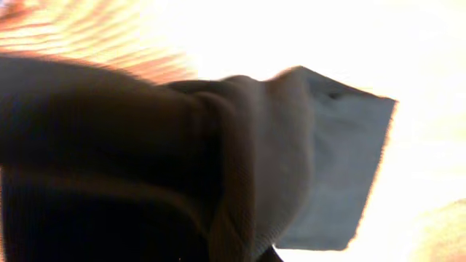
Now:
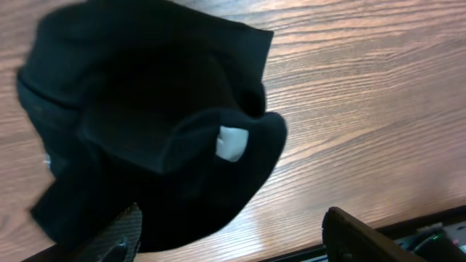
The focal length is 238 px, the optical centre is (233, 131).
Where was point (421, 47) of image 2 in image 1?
out of view
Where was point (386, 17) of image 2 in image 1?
out of view
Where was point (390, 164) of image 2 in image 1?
out of view
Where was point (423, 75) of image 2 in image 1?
out of view
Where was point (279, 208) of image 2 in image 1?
out of view
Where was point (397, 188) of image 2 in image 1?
out of view
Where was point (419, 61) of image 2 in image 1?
out of view
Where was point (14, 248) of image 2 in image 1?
out of view
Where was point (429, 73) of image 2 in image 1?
out of view
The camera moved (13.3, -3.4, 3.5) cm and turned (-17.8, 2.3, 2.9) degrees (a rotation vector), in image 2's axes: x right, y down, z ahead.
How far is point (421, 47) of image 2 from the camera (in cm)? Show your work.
In image 1: out of view, so can't triangulate
Estimated depth ≈ 25.8 cm
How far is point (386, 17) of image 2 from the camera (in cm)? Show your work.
In image 1: out of view, so can't triangulate
Estimated depth ≈ 23.6 cm
